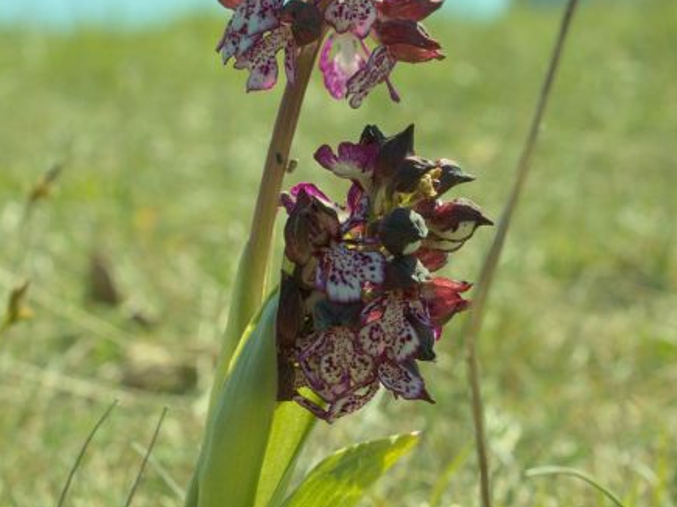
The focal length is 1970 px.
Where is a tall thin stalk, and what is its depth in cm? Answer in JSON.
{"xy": [265, 213], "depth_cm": 56.1}
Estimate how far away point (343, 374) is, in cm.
54.3
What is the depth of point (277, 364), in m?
0.552
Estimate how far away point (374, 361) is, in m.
0.542
